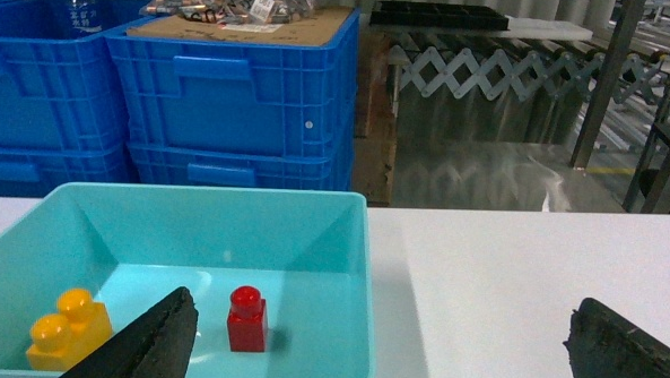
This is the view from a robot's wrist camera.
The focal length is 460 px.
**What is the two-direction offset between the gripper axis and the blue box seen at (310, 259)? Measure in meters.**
left: 0.042 m, down: 0.224 m

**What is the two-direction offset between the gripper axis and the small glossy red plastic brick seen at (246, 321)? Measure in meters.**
left: 0.088 m, down: 0.204 m

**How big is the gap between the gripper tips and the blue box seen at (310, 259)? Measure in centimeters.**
around 39.8 cm

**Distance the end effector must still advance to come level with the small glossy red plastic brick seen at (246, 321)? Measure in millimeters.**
around 208 mm

